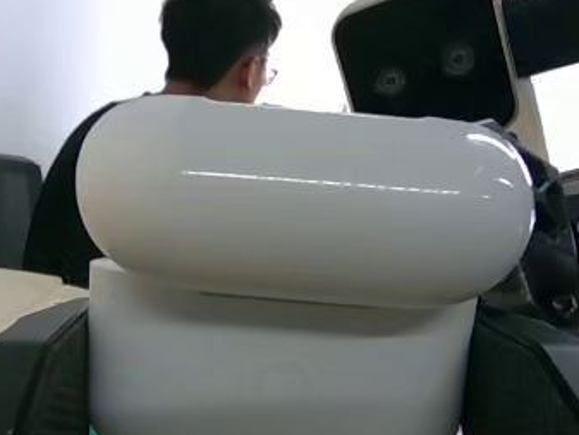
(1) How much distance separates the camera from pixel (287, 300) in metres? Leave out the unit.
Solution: 0.084
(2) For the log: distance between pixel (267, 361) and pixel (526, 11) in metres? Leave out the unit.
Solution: 0.124
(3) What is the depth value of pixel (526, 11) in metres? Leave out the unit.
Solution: 0.171
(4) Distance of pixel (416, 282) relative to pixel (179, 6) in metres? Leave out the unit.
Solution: 0.959
